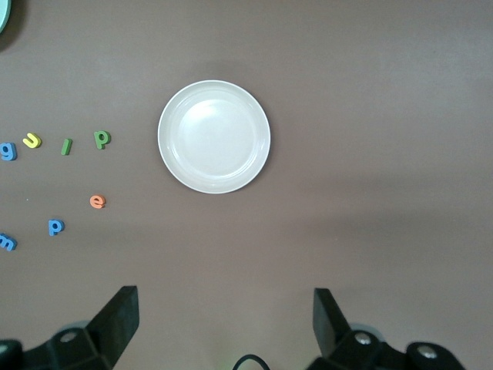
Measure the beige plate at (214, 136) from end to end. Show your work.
Actual size ~ 20.0 cm
Opposite edges: (214, 80), (214, 193)
Size in the image = 193 - 80 = 113 px
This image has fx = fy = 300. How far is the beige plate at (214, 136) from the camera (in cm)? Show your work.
Depth = focal length * actual size / size in the image = 300 * 20.0 / 113 = 53.1 cm
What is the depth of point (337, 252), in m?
0.593
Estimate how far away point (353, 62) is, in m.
0.517
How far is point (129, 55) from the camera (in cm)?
52.0
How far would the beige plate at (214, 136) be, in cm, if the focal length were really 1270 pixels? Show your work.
Depth = focal length * actual size / size in the image = 1270 * 20.0 / 113 = 224.8 cm
